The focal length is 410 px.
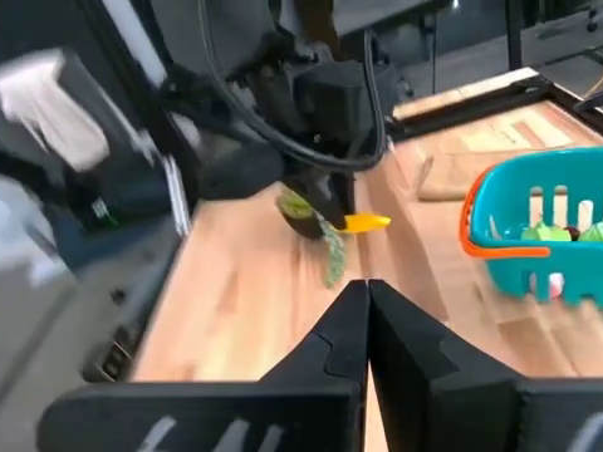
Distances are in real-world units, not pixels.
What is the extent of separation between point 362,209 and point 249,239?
20.0 cm

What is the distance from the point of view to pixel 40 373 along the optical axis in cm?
209.1

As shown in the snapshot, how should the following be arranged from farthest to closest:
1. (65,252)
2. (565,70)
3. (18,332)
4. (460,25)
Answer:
(460,25)
(565,70)
(18,332)
(65,252)

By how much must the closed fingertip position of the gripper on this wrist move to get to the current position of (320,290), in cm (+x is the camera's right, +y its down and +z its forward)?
(0.8, 6.8, 44.1)

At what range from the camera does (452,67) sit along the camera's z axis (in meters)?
3.359

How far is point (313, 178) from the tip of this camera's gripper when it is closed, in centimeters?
19.6

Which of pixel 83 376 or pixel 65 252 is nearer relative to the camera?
pixel 83 376

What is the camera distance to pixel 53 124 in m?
1.827

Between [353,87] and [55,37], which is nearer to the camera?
[353,87]

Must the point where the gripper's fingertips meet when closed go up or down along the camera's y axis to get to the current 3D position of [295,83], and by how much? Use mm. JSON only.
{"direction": "up", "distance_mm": 117}

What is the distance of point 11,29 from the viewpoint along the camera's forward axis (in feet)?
9.120

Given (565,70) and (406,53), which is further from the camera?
(406,53)

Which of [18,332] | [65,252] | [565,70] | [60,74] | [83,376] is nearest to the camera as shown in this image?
[83,376]

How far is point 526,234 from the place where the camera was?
45.9 centimetres

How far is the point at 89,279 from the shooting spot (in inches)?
104.38

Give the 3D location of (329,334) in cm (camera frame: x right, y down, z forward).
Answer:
(0.5, 2.0, 7.3)

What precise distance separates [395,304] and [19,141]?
210.6 centimetres

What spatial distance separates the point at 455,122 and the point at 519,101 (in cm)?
12.6

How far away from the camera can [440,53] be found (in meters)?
3.473

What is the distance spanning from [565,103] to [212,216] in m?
0.681

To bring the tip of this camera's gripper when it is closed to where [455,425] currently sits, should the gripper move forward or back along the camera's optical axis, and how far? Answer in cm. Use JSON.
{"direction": "back", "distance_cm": 6.0}

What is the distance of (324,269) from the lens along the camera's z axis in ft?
1.903

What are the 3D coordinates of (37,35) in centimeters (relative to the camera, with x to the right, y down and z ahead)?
(-174.7, -126.3, 283.3)

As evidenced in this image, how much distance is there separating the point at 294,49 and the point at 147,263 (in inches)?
94.47

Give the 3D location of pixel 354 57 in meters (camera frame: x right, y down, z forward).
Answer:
(0.038, -0.117, 0.281)

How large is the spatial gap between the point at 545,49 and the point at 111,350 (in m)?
3.769

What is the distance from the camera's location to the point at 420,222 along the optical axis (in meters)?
0.585
